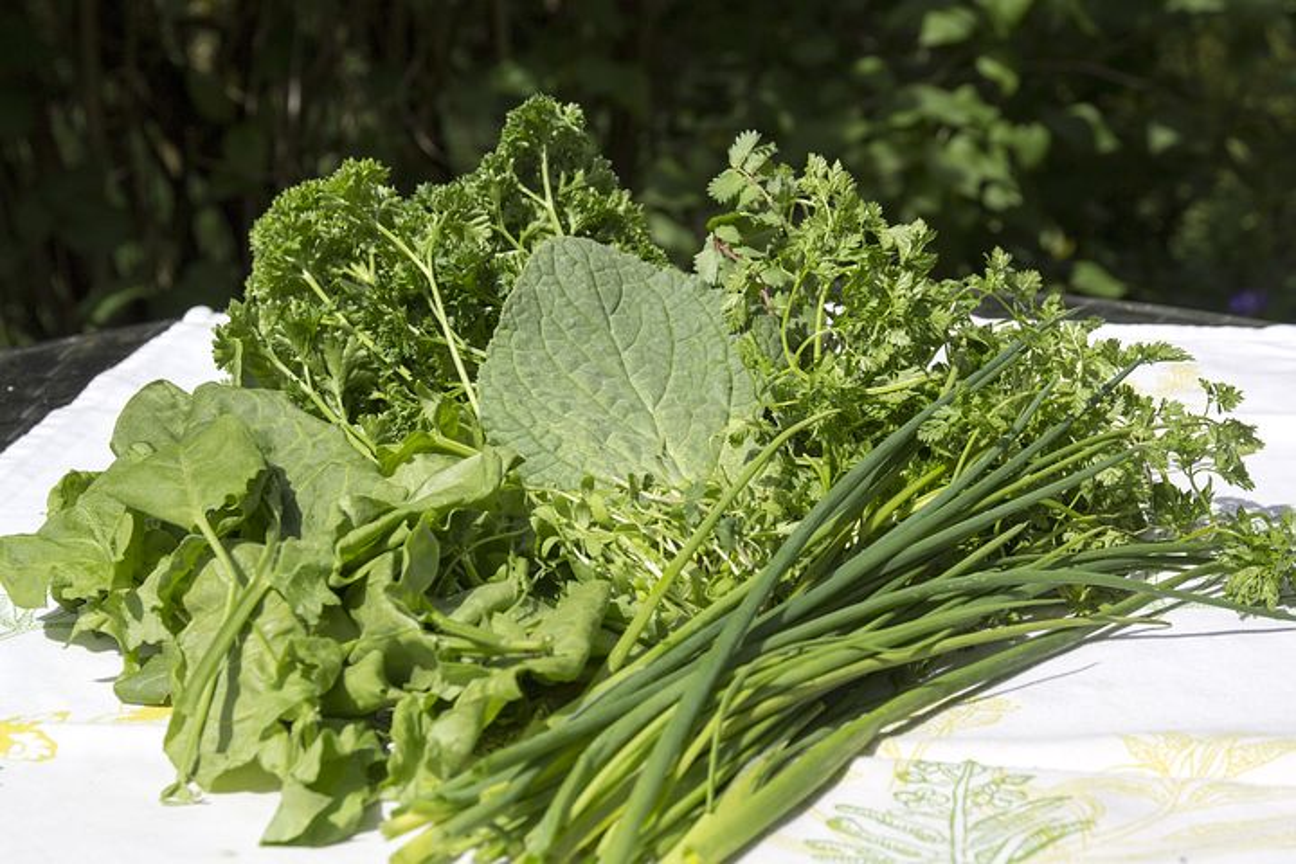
Give the depth of the green leafy vegetable at 611,371 relative to the camera. Report lengths in centimetres. Just the number. -> 77.8
Not the length, the width: how wide is the green leafy vegetable at 611,371 in centimetres? Just the number. -> 8.5
